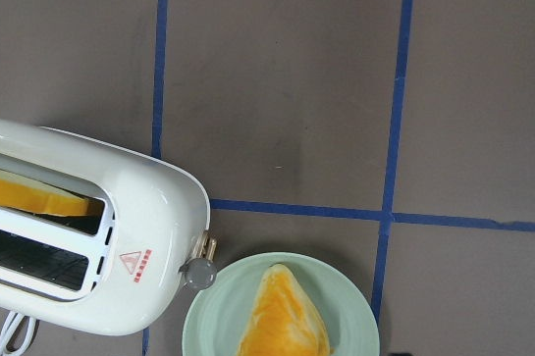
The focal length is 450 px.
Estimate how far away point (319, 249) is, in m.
0.473
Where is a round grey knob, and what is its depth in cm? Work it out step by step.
Position in the image: (199, 270)
Edge pixels: (185, 274), (216, 274)
Span in pixels = 216 - 185 = 31 px
Real span ≈ 2.3 cm
Distance = focal length × real span / span in pixels = 450 × 2.3 / 31 = 33.4 cm
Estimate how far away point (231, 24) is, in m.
0.452
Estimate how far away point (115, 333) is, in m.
0.325
